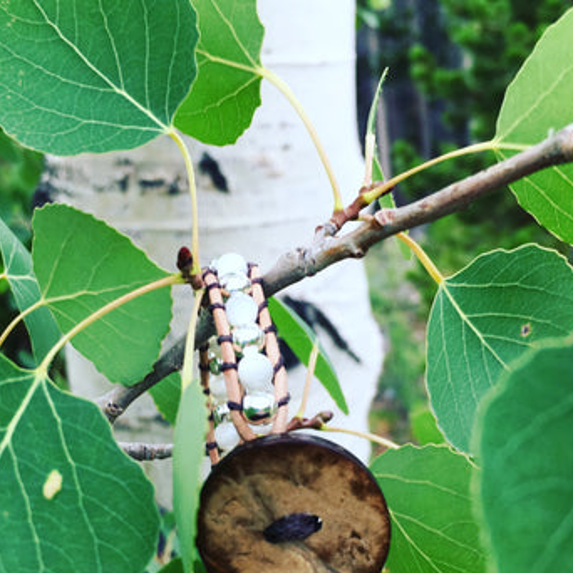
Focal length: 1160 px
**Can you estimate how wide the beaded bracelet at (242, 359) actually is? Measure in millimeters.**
Approx. 12 mm

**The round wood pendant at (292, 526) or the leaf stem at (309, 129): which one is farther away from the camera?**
The leaf stem

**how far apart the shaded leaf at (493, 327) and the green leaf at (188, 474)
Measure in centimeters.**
Approx. 7.0 cm

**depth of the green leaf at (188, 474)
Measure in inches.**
Approx. 5.8 in

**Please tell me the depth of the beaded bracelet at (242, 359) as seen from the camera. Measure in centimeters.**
Approx. 17.7 cm

